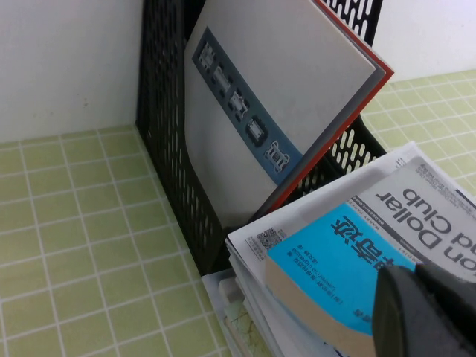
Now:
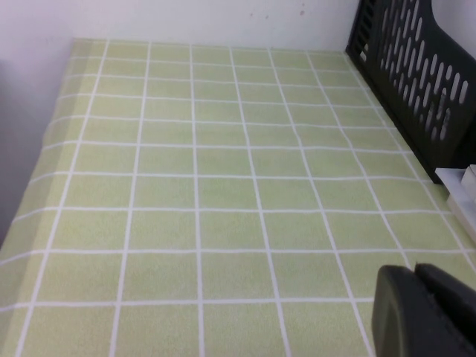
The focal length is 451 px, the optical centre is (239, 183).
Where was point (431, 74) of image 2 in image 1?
[192, 200]
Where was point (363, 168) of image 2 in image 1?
[149, 282]
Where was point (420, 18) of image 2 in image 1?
[179, 149]
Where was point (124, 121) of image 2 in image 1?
out of view
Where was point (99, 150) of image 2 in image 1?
out of view
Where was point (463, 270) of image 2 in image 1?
out of view
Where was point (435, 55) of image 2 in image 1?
[192, 187]
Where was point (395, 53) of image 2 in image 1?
[168, 160]
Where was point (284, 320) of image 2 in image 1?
out of view
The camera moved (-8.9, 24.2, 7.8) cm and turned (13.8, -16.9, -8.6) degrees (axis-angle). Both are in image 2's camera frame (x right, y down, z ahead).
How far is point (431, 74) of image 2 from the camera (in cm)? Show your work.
Same point in image 1: (192, 200)
Lens distortion: small
With the camera's turn undone = (192, 200) rotated by (-13.8, 16.9, 8.6) degrees = (316, 316)
Disparity in y = 316 - 74 = 242 px
Pixels from centre = 316 - 183 = 133 px
Depth = (focal length * move down - pixels from centre * move ahead) / disparity = (451 * 24.2 - 133 * 7.8) / 242 = (10914.2 - 1037.4) / 242 = 9876.8 / 242 = 40.8 cm
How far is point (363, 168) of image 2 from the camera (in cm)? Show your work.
Same point in image 1: (149, 282)
Lens distortion: small
With the camera's turn undone = (149, 282) rotated by (-13.8, 16.9, 8.6) degrees = (258, 396)
Disparity in y = 396 - 168 = 228 px
Pixels from centre = 396 - 183 = 213 px
Depth = (focal length * move down - pixels from centre * move ahead) / disparity = (451 * 24.2 - 213 * 7.8) / 228 = (10914.2 - 1661.4) / 228 = 9252.8 / 228 = 40.6 cm
